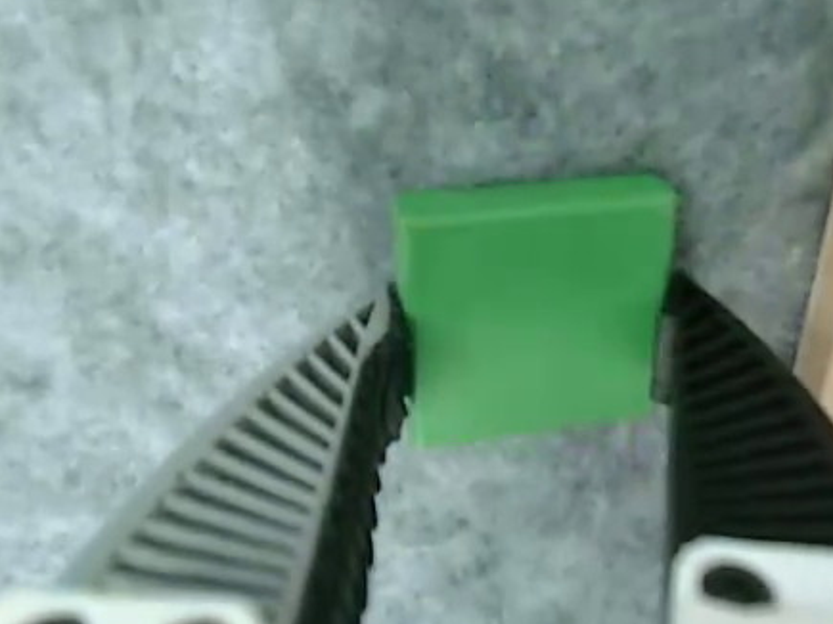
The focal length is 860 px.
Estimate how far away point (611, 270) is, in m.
0.113
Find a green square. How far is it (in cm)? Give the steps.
Pixel: (533, 282)
Edge pixels: (410, 319), (662, 301)
Size in pixels = sqrt((662 - 410)^2 + (319 - 301)^2) = 253 px
True size ≈ 3.4 cm
Depth = focal length * true size / size in pixels = 860 * 3.4 / 253 = 11.6 cm
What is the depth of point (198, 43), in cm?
10.6
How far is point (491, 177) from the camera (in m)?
0.115
